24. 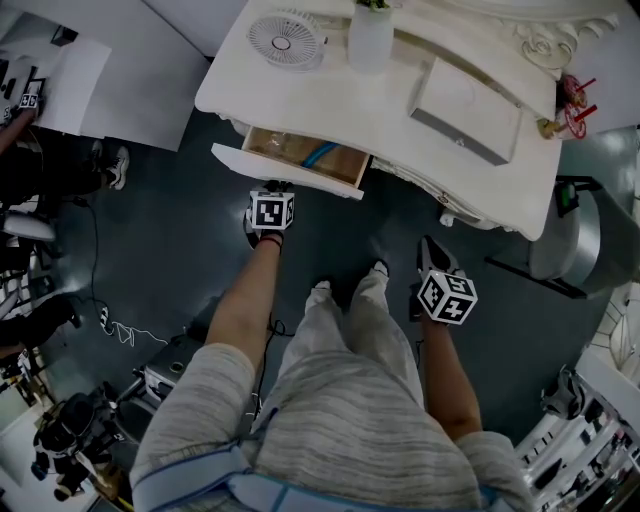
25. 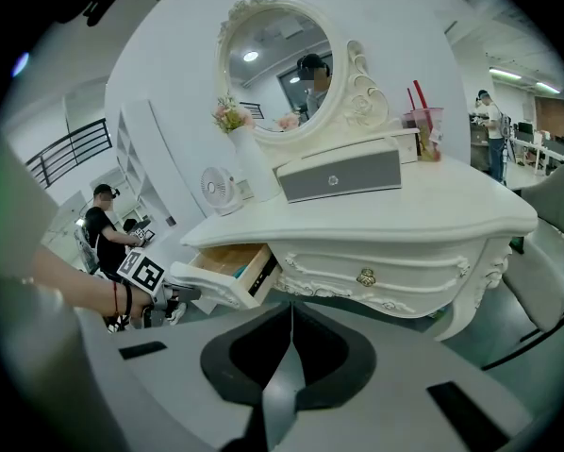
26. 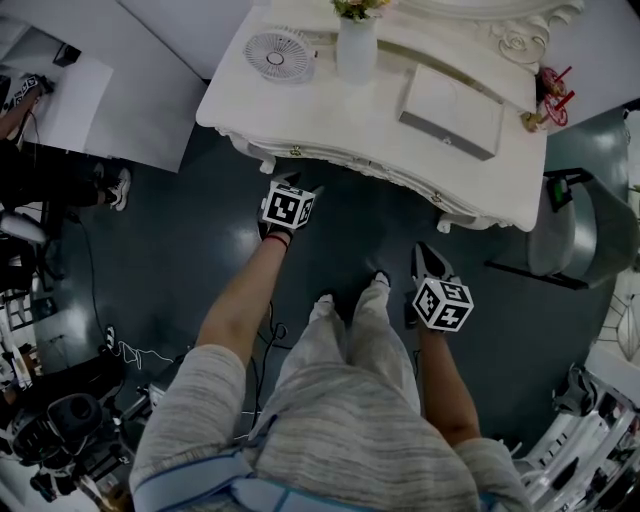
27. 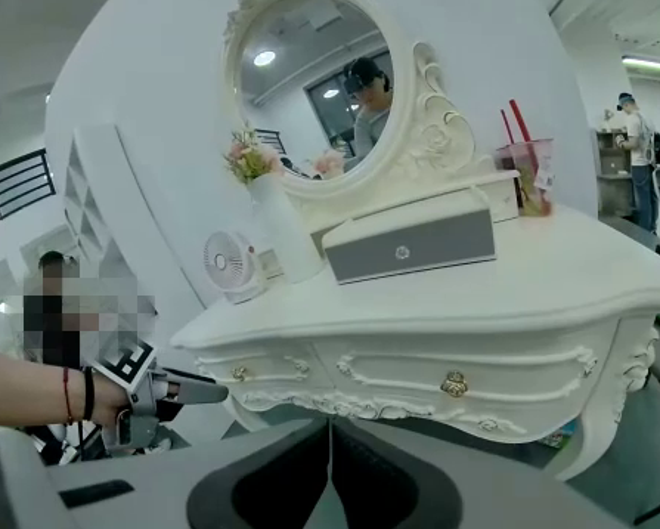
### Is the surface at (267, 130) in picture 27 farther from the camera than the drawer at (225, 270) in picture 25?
Yes

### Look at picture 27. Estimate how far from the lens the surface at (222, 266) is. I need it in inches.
20.6

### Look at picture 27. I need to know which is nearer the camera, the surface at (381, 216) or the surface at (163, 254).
surface at (381, 216)

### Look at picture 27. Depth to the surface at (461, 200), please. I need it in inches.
11.7

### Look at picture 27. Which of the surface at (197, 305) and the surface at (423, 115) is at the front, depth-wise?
surface at (423, 115)

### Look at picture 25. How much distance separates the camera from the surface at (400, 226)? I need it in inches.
5.4

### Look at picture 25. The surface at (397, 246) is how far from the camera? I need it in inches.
5.9

